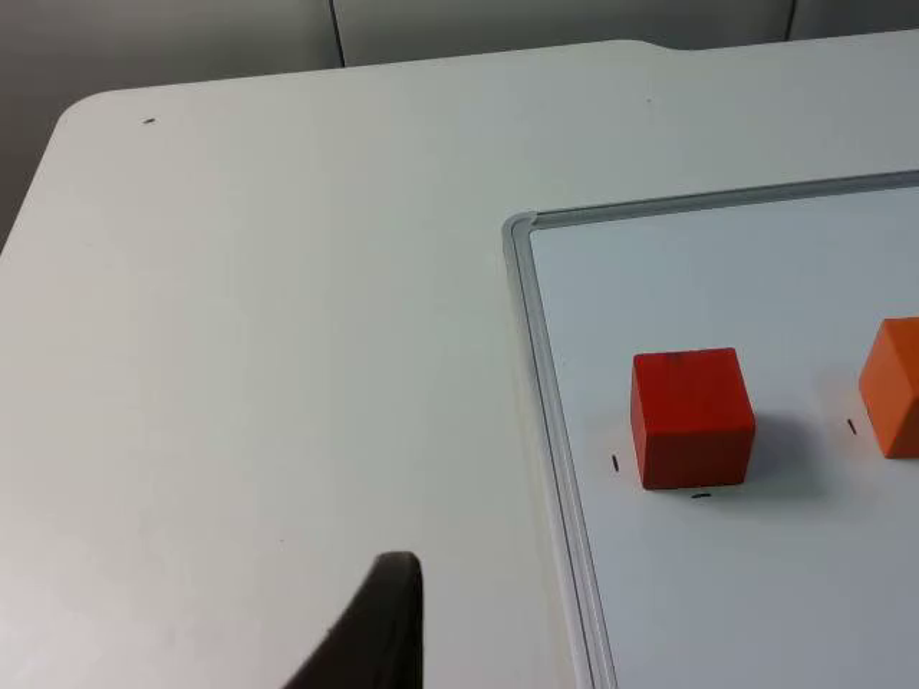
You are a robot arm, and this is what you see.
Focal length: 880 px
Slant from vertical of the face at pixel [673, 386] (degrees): 87°
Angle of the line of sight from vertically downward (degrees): 43°
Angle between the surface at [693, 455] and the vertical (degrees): 3°
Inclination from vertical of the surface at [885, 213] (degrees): 90°
